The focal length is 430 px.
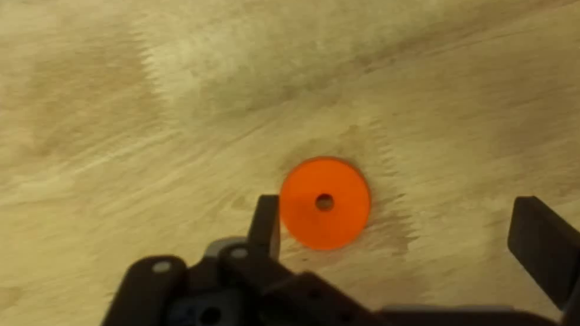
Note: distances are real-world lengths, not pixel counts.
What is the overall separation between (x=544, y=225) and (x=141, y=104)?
157mm

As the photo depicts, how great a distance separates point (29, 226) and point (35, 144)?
35 millimetres

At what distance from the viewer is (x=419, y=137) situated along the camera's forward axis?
0.175 meters

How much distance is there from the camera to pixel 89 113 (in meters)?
0.185

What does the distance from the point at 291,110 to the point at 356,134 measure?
0.028 m

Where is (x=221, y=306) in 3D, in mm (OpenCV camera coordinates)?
(-18, 38, 115)

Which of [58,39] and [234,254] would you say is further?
[58,39]

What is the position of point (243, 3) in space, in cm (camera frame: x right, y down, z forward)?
(-1.8, -6.4, 17.6)

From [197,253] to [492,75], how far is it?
14.3 cm

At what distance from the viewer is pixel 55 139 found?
188 mm

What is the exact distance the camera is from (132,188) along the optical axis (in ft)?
0.613

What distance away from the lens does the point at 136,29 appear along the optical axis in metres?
0.181

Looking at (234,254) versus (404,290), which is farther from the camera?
(404,290)

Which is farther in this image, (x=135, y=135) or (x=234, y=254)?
(x=135, y=135)

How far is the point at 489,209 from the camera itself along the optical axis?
0.175 m

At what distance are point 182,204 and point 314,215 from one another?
0.185 ft

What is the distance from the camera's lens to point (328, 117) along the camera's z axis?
177mm

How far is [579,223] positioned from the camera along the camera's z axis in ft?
0.564

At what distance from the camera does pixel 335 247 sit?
0.576 feet

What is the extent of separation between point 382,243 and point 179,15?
0.126 meters

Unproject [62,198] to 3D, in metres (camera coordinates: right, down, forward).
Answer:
(-0.096, 0.015, 0.190)
